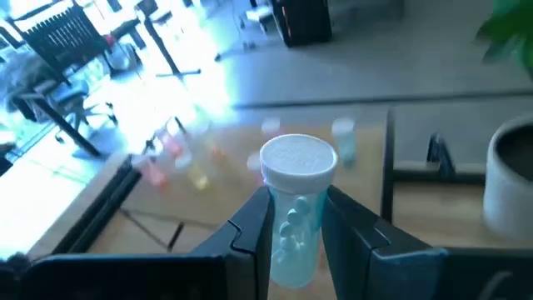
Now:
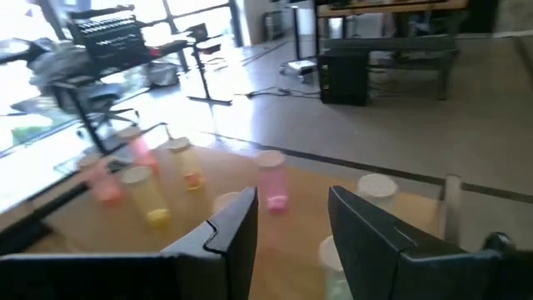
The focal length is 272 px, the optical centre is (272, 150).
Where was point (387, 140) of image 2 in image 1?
[357, 71]
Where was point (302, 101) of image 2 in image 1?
[269, 51]
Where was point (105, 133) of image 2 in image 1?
[85, 133]
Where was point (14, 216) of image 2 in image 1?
[69, 220]
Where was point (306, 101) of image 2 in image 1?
[273, 50]
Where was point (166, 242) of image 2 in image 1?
[217, 197]
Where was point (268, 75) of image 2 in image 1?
[229, 31]
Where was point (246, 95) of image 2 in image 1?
[214, 58]
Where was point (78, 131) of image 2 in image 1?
[58, 137]
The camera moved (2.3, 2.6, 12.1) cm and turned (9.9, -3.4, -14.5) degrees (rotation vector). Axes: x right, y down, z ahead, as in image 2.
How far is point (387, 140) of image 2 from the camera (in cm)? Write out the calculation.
In image 1: (357, 71)
Lens distortion: small
With the camera's turn undone = (357, 71) rotated by (-9.9, 3.4, 14.5) degrees = (384, 144)
Parallax in y = 144 - 140 = 4 px, too small to triangulate
Estimated depth ≈ 213.4 cm
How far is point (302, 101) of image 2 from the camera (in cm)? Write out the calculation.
In image 1: (269, 51)
Lens distortion: small
With the camera's turn undone = (269, 51) rotated by (-9.9, 3.4, 14.5) degrees = (303, 105)
Parallax in y = 105 - 101 = 4 px, too small to triangulate
Estimated depth ≈ 296.9 cm
